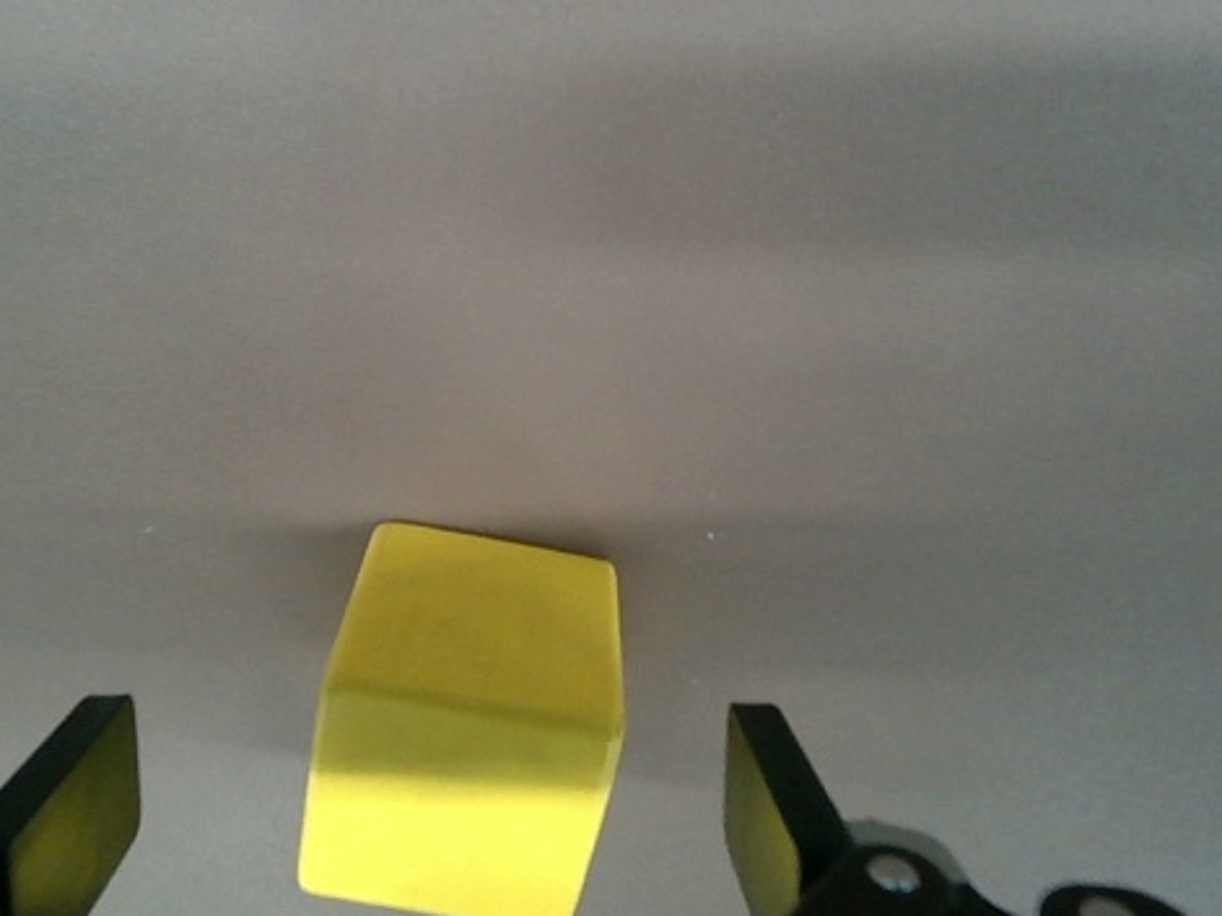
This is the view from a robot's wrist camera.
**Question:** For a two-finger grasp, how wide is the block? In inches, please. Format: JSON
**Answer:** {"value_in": 1.9}

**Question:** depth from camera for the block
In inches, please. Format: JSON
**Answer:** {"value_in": 6.3}

